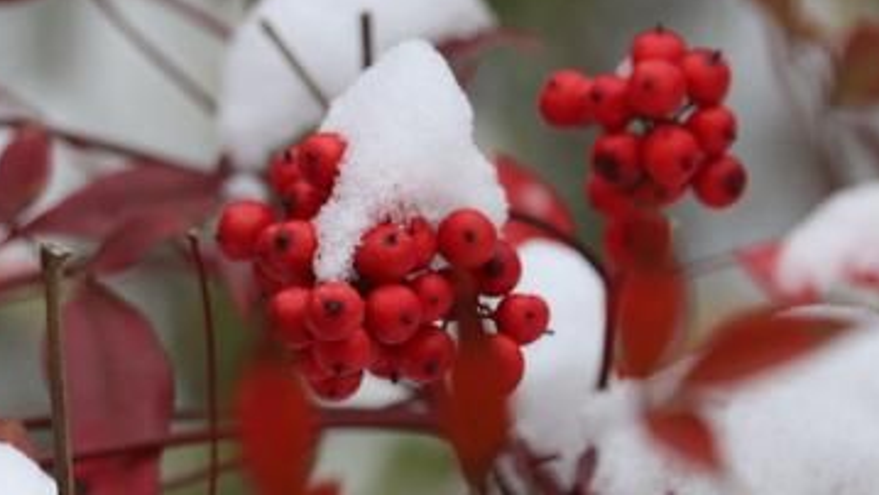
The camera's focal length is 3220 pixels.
What's the z-distance of the berry cluster seen at [380, 283] from the camera?
About 41.0 centimetres.
